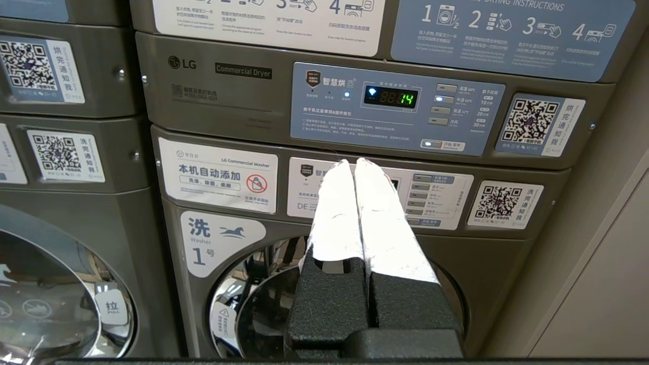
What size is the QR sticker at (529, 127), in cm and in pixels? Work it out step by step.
Actual size ~ 6.1 cm
Edges: (527, 143), (533, 100)
Size in pixels = sqrt((533 - 527)**2 + (143 - 100)**2) = 43 px
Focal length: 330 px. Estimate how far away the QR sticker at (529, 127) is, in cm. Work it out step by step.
Distance = focal length * actual size / size in pixels = 330 * 6.1 / 43 = 46.8 cm
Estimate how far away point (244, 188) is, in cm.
51.0
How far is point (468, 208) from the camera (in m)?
0.52
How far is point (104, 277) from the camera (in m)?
0.64
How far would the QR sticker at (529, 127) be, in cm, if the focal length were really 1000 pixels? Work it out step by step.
Distance = focal length * actual size / size in pixels = 1000 * 6.1 / 43 = 141.9 cm
